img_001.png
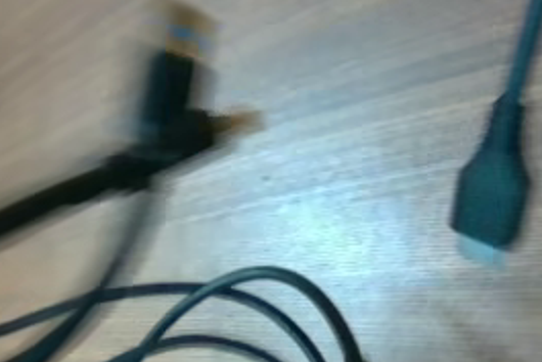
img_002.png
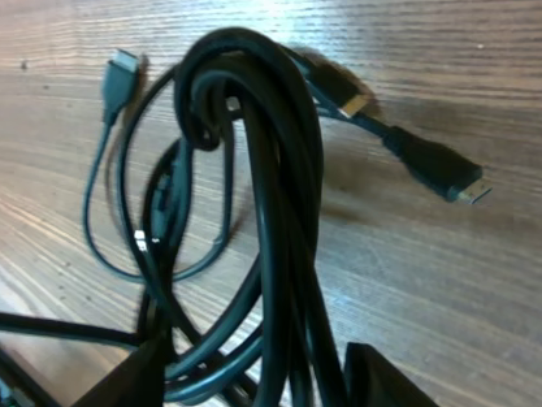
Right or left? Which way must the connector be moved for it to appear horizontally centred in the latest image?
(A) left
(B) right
B
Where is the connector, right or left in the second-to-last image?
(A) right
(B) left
A
